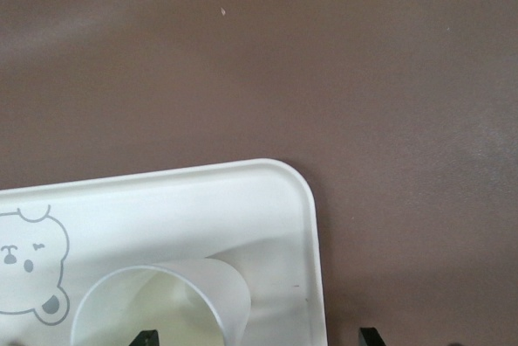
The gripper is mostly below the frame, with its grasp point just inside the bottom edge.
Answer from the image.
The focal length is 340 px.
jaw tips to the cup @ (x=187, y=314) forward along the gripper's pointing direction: 0.066 meters
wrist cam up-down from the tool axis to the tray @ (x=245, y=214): up 0.050 meters
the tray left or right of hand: left
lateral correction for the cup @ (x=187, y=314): left
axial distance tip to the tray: 0.070 meters
